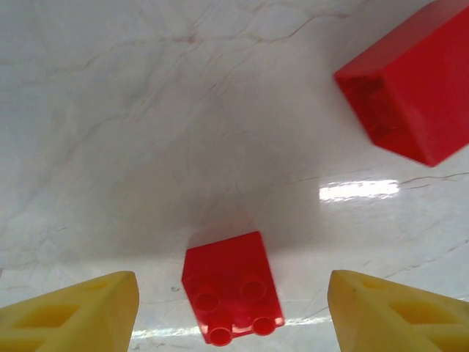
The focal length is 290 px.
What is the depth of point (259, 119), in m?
0.103
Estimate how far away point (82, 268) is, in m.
0.118
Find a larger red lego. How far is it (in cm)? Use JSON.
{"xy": [407, 95], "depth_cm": 7.5}
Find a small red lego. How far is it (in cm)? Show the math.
Location: (231, 290)
Edge pixels: (217, 241), (242, 335)
Apparent span = √((242 - 217)² + (335 - 241)²) = 97 px
Physical span ≈ 3.6 cm
Distance = focal length × physical span / apparent span = 290 × 3.6 / 97 = 10.8 cm
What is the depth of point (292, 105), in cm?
10.2
